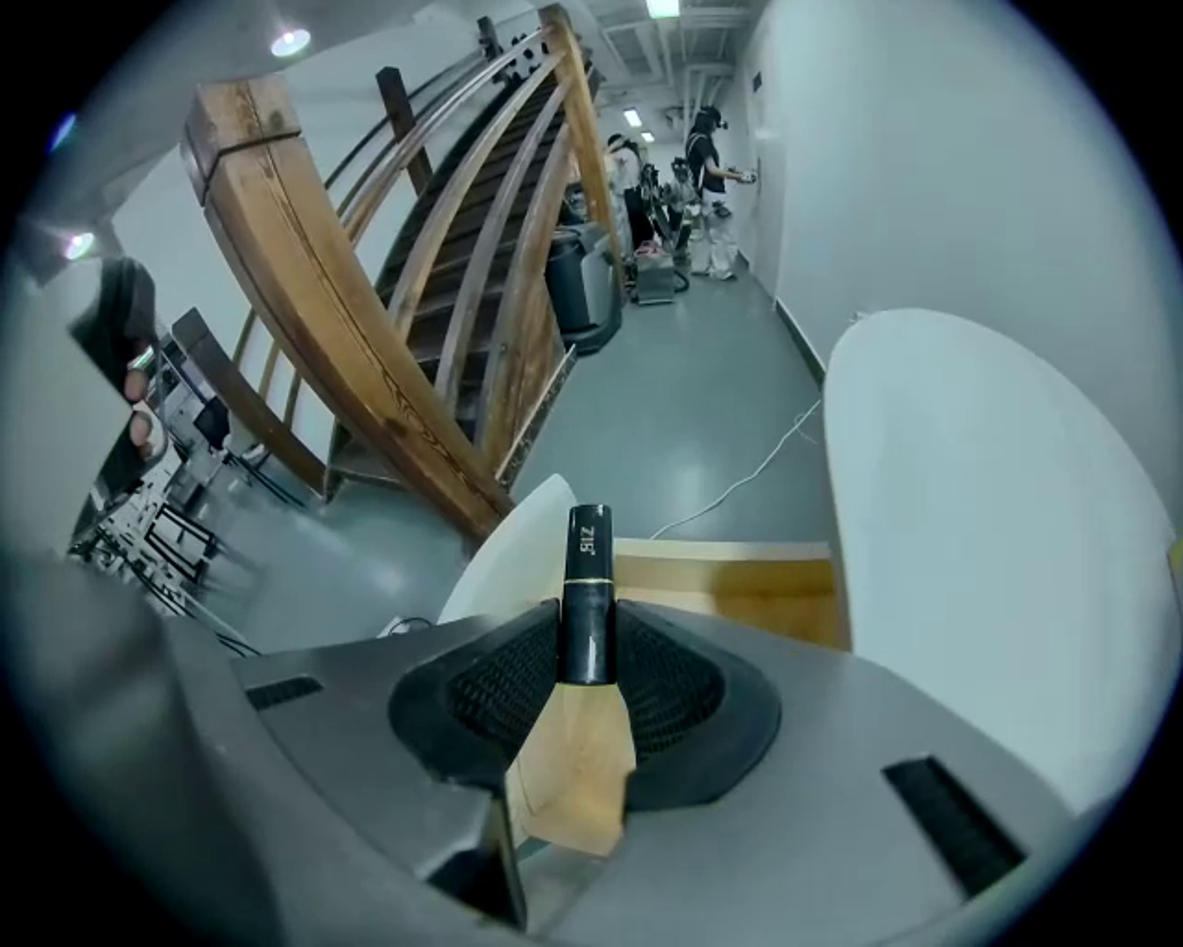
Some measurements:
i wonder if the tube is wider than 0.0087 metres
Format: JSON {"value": true}
